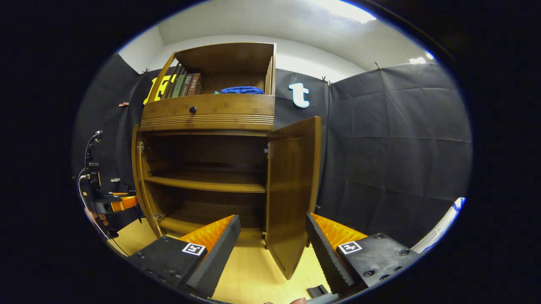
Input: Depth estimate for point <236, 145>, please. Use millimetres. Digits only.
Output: 790
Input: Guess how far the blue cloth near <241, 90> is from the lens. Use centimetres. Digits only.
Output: 50.7
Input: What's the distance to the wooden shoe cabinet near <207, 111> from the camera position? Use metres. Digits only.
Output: 0.403
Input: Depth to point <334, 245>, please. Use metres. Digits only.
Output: 0.071
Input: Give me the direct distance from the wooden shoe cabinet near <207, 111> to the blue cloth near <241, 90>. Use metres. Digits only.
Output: 0.199
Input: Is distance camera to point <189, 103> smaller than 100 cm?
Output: yep
